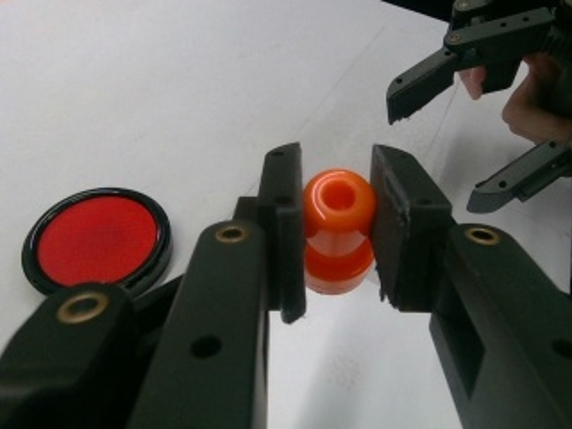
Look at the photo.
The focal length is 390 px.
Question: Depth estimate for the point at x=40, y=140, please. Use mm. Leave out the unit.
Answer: 256

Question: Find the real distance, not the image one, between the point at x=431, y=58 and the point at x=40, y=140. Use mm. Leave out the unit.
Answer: 240

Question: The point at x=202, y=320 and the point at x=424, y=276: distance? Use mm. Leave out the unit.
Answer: 52

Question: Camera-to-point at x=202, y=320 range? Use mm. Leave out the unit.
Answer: 59

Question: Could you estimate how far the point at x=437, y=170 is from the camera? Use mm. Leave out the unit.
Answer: 273

